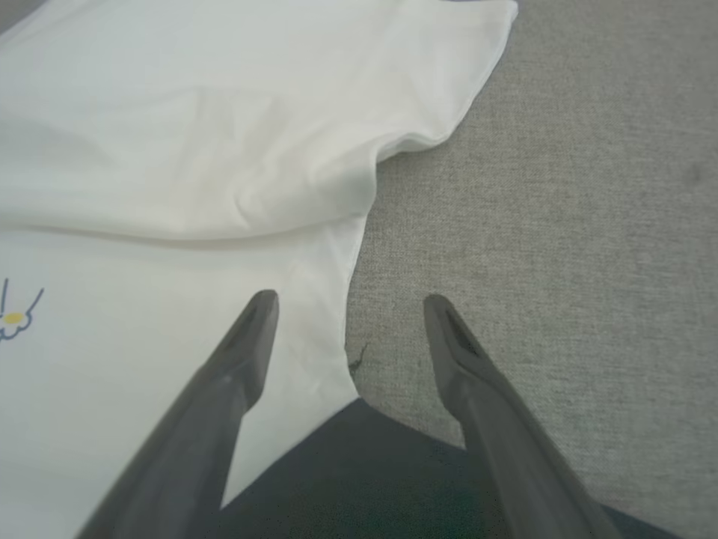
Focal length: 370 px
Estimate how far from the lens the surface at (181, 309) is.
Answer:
about 140 mm
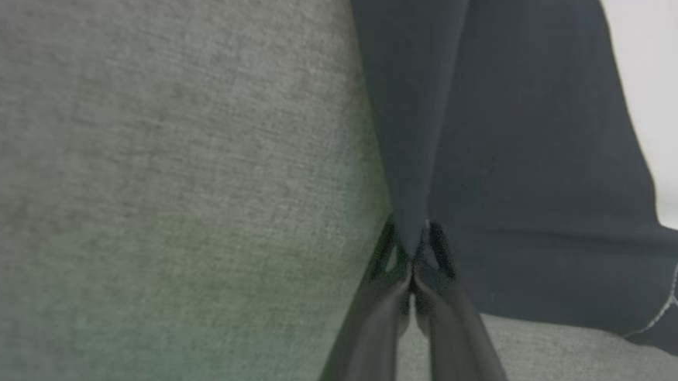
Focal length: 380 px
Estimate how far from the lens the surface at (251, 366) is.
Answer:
about 104 mm
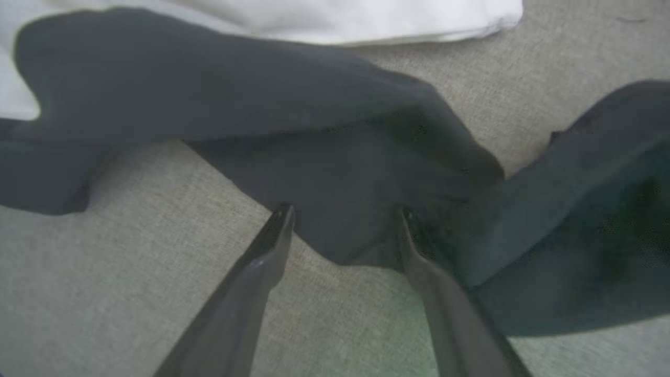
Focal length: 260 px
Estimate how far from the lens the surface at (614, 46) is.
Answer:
about 102 mm
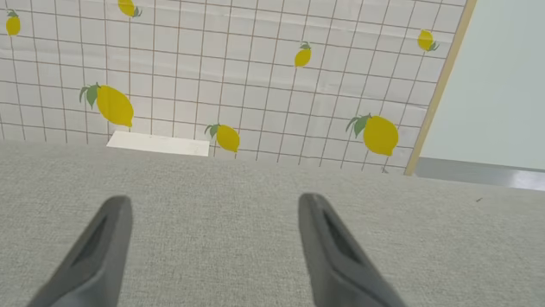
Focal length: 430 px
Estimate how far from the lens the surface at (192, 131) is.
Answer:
about 905 mm
